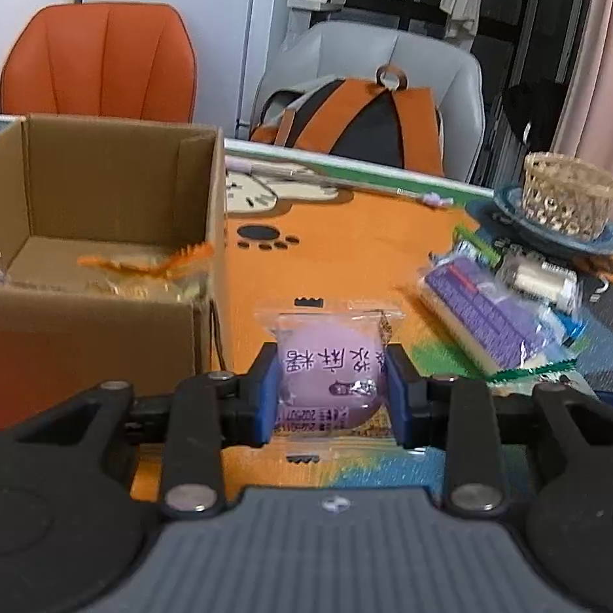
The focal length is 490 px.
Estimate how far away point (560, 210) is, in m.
0.445
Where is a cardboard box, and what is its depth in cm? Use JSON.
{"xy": [38, 326], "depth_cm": 14.6}
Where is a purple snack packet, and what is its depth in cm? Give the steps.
Position in the image: (328, 367)
Edge pixels: (329, 313), (330, 431)
Size in pixels = sqrt((330 - 329)^2 + (431 - 313)^2) = 118 px
Physical size ≈ 3.5 cm
Distance from the camera = focal length * physical size / size in pixels = 490 * 3.5 / 118 = 14.5 cm
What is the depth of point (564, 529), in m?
0.050
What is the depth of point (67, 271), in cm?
29.8
